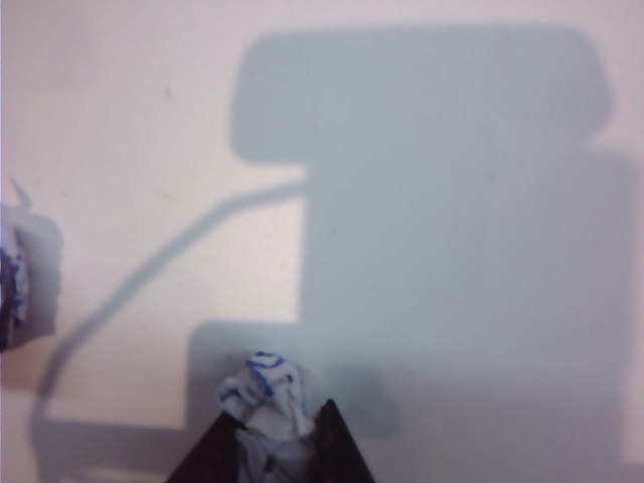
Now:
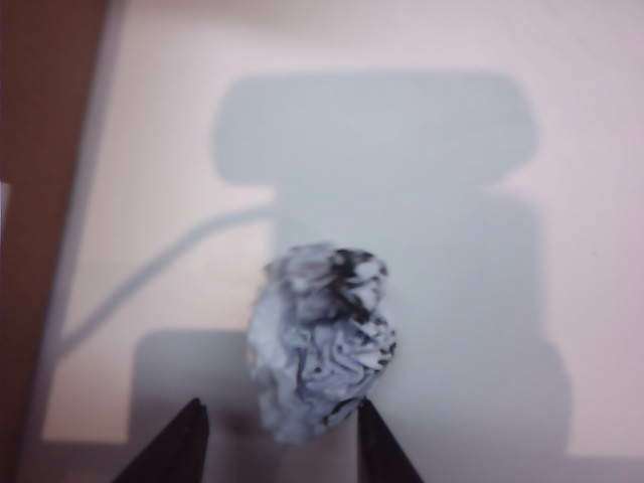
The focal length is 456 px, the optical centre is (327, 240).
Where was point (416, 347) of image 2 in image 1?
out of view
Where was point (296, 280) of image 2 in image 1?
moved
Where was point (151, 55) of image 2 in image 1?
out of view
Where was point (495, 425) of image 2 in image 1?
out of view
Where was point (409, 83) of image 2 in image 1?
out of view
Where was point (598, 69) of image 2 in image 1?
out of view
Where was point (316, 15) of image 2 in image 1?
out of view
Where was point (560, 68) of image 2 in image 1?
out of view
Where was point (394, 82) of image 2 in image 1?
out of view
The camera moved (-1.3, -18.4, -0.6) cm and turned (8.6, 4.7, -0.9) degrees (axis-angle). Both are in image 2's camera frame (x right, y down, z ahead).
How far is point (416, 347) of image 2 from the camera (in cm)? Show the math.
In image 1: out of view, so can't triangulate
Depth by eye ≈ 12.0 cm
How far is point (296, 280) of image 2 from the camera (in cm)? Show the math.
In image 1: it moved, so can't triangulate
Depth by eye ≈ 9.8 cm
